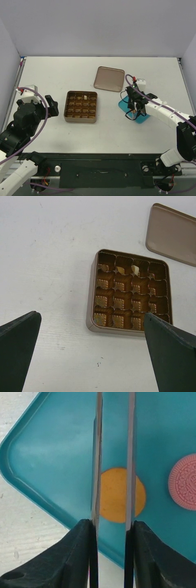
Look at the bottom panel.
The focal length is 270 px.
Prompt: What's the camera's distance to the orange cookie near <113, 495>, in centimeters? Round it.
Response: 20

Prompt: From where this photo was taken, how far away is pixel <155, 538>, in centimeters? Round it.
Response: 11

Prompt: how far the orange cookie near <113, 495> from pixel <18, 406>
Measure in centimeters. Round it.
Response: 10

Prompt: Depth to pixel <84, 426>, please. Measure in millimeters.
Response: 206

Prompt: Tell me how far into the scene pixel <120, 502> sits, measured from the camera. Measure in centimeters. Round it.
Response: 21

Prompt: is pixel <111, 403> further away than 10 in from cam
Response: no

